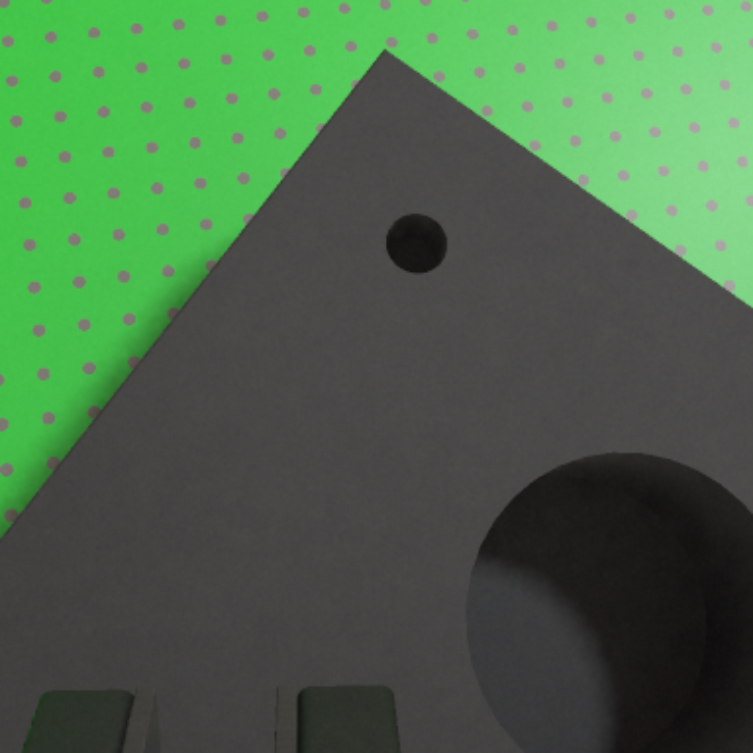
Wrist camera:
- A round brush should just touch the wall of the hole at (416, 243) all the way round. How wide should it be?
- 0.009 meters
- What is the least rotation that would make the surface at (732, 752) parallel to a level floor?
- 90 degrees
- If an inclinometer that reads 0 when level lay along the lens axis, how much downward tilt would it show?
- 77 degrees
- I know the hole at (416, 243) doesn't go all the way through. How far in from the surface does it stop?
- 0.011 meters
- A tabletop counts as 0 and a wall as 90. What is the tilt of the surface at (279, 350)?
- 0 degrees
